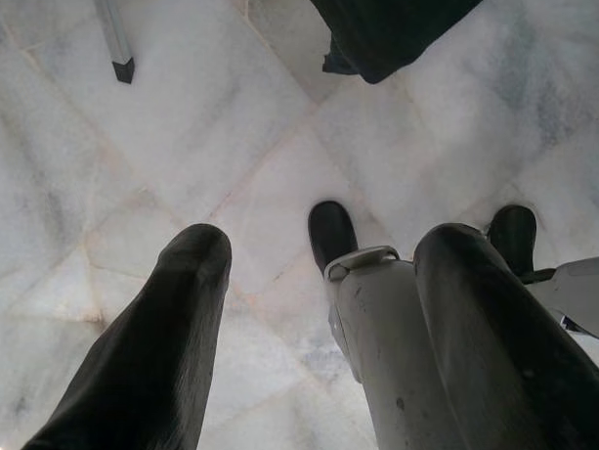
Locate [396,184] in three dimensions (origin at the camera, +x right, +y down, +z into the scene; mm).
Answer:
(148, -62, 596)

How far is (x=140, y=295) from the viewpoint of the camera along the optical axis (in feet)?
0.234

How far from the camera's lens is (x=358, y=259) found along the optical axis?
1.040 feet

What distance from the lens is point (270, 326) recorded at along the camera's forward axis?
622mm

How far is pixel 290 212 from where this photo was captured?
0.600 meters

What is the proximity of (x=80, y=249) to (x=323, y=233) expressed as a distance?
0.382m

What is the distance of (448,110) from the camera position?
0.583 metres

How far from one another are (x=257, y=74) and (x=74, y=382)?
22.29 inches

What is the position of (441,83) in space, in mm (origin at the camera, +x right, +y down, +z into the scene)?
(210, -209, 577)

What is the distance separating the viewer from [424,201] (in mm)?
599

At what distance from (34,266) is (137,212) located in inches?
7.53

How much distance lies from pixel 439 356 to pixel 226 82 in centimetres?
55.7

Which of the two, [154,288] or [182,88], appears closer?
[154,288]

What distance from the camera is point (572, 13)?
0.567 meters

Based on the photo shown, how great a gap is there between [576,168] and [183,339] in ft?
2.291

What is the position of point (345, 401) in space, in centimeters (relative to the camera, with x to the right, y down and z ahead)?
(7.6, 28.8, 63.5)

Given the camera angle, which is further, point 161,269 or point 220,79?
point 220,79

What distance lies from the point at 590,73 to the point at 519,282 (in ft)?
2.231

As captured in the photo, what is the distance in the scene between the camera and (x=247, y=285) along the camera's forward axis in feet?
2.014

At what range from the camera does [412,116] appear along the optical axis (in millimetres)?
583
